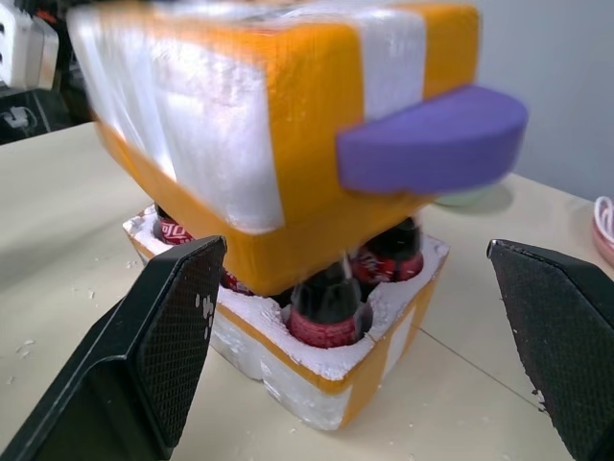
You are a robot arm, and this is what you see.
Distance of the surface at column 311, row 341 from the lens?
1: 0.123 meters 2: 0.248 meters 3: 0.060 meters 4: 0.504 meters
2

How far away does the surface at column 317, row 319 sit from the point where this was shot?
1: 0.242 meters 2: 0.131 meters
1

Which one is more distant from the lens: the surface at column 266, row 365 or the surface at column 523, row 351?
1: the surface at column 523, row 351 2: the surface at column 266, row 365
2

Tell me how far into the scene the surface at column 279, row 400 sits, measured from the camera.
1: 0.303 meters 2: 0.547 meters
1

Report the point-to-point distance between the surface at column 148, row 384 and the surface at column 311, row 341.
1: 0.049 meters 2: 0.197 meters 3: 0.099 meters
2

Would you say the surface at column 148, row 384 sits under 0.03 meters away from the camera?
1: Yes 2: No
2

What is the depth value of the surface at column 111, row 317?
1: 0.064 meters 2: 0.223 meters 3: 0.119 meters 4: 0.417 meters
1

